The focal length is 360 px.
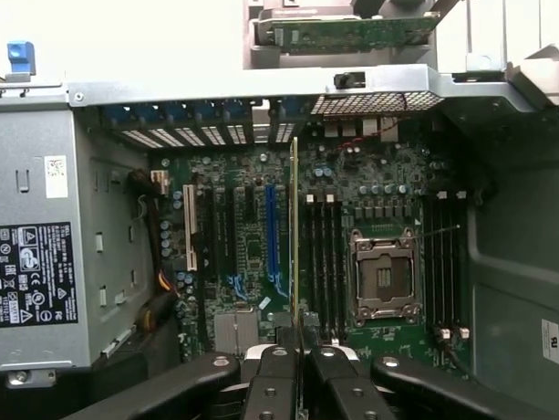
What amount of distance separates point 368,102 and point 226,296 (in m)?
0.232

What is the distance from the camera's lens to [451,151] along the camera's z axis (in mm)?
381

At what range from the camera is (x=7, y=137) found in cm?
21.8

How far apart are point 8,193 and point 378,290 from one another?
329mm

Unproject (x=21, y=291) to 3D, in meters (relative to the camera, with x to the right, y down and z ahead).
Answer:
(-0.162, 0.051, 0.221)

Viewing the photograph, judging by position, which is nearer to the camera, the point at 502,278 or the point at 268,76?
the point at 268,76

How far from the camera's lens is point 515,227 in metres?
0.315

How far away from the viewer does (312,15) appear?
12.21 inches

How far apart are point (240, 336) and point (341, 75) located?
0.268 metres

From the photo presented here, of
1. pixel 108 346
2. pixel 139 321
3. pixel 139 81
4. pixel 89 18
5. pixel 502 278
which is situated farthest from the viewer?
pixel 89 18

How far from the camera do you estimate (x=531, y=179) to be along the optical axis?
29.1 centimetres

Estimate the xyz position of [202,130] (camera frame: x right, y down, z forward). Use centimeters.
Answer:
(-6.0, -6.3, 28.2)

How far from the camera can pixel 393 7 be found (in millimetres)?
388

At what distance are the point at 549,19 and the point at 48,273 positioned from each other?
21.42 inches

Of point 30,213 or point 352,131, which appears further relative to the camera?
point 352,131

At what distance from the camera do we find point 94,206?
0.799ft

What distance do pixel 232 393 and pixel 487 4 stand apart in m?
0.481

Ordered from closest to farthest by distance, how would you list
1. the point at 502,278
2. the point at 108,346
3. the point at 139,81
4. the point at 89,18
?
1. the point at 139,81
2. the point at 108,346
3. the point at 502,278
4. the point at 89,18

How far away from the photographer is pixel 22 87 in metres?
0.217

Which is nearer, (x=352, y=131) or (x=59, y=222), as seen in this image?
(x=59, y=222)

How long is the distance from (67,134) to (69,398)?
0.167 m

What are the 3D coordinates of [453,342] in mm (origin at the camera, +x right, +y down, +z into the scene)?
(188, 143, 385)

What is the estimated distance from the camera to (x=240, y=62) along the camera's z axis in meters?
0.387
